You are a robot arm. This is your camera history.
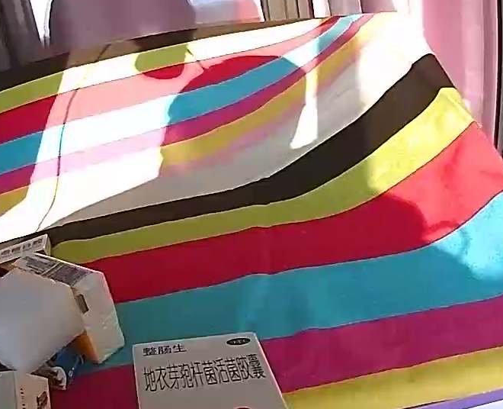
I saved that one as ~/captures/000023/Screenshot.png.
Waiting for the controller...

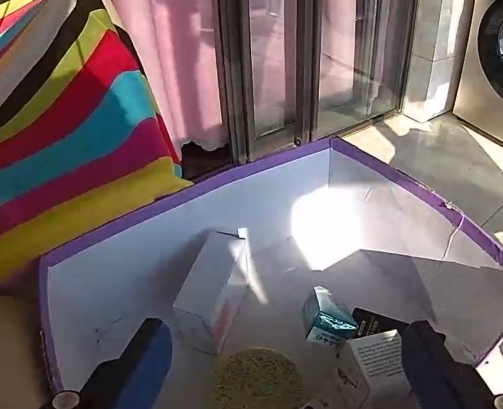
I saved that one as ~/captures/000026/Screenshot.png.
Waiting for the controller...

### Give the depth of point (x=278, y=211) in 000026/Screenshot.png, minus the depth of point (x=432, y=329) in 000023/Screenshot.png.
14.1 centimeters

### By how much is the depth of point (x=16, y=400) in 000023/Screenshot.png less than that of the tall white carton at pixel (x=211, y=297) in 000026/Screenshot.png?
12.3 centimeters

